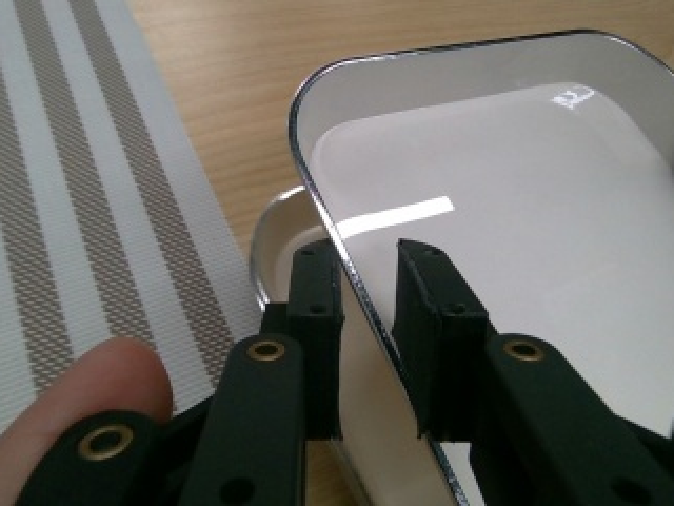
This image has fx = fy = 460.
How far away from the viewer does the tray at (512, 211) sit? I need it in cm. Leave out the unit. 16.6
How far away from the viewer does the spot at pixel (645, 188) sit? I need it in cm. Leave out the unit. 17.4
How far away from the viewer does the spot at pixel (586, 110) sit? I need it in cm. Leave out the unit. 18.9
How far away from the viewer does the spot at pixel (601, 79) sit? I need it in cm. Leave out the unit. 19.1
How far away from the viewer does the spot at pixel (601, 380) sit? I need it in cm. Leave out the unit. 12.4
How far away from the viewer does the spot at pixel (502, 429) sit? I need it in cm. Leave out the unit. 6.6
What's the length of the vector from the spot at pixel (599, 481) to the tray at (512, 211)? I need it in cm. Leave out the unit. 12.8
